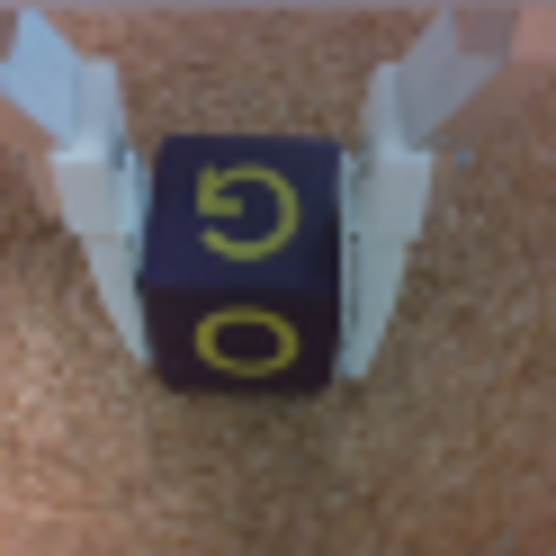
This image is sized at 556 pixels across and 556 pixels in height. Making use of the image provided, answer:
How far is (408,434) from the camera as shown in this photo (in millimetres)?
190

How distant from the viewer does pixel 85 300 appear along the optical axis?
8.06 inches

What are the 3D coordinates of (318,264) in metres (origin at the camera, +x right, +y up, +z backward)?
(0.007, 0.002, -0.173)

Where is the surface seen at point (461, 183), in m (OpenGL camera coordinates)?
(0.043, 0.022, -0.225)

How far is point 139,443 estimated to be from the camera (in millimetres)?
187

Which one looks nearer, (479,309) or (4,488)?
(4,488)

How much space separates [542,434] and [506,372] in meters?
0.015

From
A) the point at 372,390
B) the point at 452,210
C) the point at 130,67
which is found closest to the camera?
the point at 372,390

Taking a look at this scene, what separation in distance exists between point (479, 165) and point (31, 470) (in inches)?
4.91

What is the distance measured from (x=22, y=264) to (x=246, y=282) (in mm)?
64

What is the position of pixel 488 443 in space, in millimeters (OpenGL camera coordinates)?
(42, -33, -189)

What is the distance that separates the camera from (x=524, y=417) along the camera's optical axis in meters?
0.192

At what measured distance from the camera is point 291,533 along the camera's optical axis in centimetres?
17.8

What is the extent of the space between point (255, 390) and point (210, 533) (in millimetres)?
31

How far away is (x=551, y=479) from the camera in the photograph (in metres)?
0.185

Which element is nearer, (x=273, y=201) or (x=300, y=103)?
(x=273, y=201)

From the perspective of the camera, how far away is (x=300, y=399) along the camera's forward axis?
193 mm

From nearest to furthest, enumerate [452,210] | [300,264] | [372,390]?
1. [300,264]
2. [372,390]
3. [452,210]

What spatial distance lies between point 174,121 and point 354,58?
0.050 m

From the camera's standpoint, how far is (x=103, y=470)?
0.602 ft

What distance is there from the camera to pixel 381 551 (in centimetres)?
17.6

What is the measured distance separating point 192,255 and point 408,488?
62 millimetres

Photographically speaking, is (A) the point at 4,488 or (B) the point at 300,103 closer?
(A) the point at 4,488
